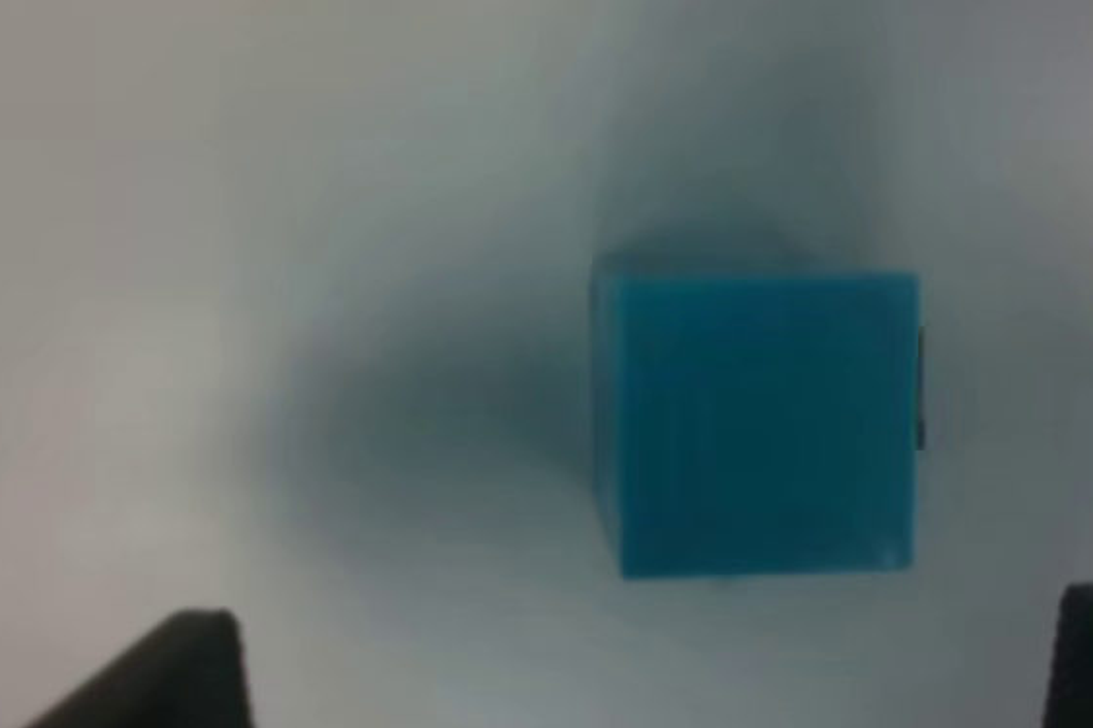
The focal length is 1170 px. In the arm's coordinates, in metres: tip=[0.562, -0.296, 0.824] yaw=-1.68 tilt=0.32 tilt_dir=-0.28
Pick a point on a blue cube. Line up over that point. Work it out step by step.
Blue cube: at (758, 418)
Going straight down, the gripper lands at: (607, 574)
Gap right in the image ≈ 0.019 m
Gap up in the image ≈ 0.021 m
Image right, in the arm's axes = (cos(yaw), sin(yaw)) = (cos(-1.68), sin(-1.68)) = (-0.109, -0.994)
Image up, in the arm's axes = (-sin(yaw), cos(yaw)) = (0.994, -0.109)
Move = gap right × image right + gap up × image up = 0.019 × (-0.109, -0.994) + 0.021 × (0.994, -0.109) = (0.019, -0.021) m
New position = tip + move = (0.562, -0.296) + (0.019, -0.021) = (0.581, -0.317) m
Distance to move = √(0.019² + (-0.021)²) = 0.028 m
Already lined up (within 0.02 m)? 0.028 ≥ 0.02, so no
